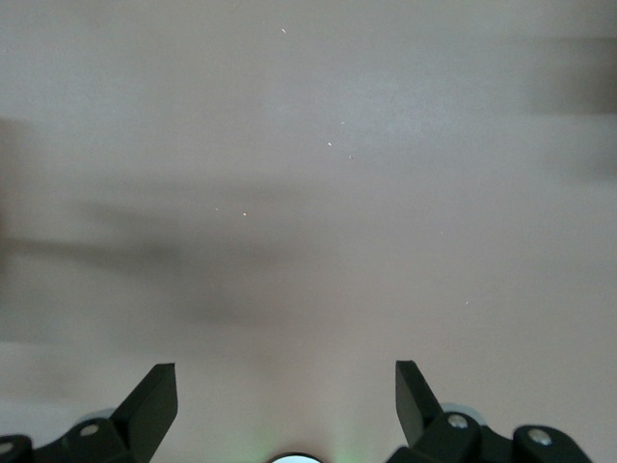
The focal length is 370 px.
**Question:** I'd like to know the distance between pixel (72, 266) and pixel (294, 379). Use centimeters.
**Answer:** About 43.2 cm.

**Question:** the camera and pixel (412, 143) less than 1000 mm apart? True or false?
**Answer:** True.

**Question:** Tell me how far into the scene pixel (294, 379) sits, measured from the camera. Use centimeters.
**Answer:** 66.4 cm or so.

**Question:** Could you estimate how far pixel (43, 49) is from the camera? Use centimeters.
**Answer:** Maybe 55.4 cm.

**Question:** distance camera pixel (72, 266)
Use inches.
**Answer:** Depth: 25.0 in.

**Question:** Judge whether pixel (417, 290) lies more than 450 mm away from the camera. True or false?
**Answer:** True.

